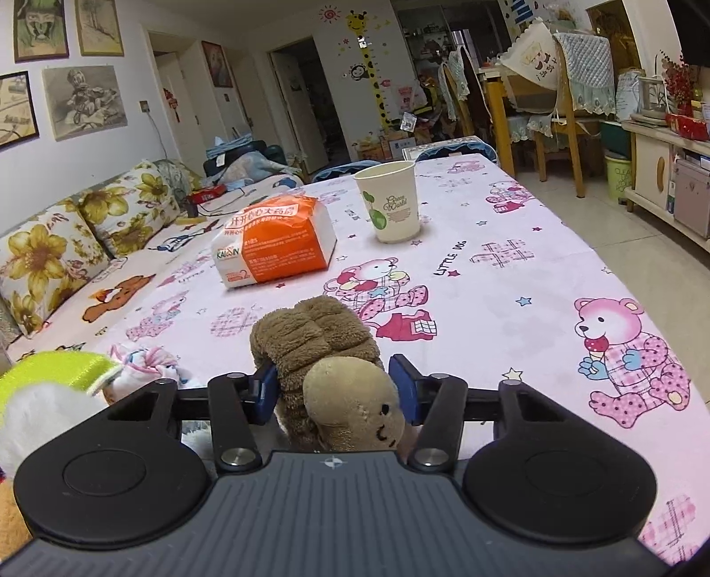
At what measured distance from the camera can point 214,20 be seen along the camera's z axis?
6.693 feet

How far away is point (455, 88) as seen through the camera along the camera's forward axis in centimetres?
161.1

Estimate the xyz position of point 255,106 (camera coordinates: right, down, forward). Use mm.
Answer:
(-850, -1780, 2826)

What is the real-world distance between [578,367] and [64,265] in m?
1.173

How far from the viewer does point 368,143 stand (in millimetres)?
3244

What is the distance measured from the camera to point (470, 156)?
2.117ft

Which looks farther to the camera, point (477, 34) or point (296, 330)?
point (477, 34)

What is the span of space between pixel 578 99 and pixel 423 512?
1633mm

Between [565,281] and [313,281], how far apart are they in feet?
0.740

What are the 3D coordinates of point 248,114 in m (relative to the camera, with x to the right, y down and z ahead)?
(-0.895, -1.649, 2.749)

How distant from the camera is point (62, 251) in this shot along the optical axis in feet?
2.459

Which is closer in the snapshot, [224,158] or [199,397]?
[199,397]

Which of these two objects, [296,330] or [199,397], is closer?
[199,397]

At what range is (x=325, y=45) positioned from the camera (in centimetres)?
278.5

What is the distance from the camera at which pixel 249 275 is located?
1.141 feet

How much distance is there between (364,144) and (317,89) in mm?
1103

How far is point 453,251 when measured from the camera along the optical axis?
289mm
